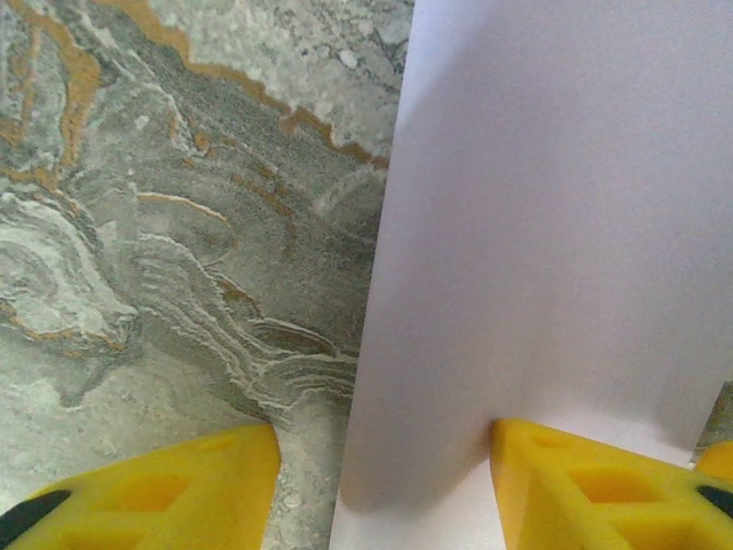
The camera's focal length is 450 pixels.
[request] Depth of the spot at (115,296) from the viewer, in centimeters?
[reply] ~7.7 cm
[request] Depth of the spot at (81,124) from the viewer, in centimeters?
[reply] ~6.7 cm
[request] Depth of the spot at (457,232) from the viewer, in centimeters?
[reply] ~8.0 cm
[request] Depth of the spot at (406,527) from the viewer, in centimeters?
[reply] ~9.8 cm
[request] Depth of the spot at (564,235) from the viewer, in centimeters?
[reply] ~8.4 cm
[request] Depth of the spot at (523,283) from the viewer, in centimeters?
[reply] ~8.5 cm
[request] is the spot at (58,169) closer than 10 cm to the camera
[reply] yes
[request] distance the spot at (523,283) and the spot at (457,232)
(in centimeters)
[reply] ~1.7 cm
